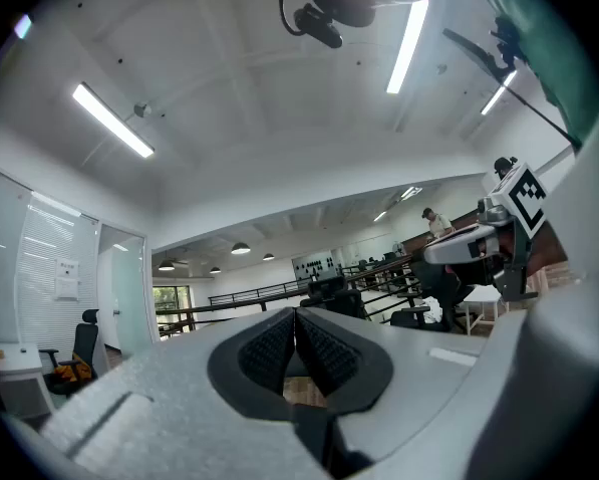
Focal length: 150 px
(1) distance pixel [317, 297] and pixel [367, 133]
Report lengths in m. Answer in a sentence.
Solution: It comes to 3.34 meters.
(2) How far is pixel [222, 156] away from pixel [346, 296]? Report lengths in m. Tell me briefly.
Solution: About 3.28 meters.
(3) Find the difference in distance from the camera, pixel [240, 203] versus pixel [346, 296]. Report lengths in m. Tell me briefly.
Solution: Around 1.16 meters deeper.
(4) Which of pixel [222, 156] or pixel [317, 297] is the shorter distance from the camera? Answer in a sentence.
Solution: Pixel [317, 297] is in front.
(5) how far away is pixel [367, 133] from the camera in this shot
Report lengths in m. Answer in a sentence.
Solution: The camera is 2.63 meters from pixel [367, 133].
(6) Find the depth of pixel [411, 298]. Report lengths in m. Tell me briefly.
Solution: Depth: 1.46 meters.
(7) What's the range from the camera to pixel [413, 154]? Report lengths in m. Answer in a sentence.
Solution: The depth is 2.48 meters.
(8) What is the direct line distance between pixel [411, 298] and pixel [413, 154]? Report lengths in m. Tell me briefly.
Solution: approx 2.88 meters
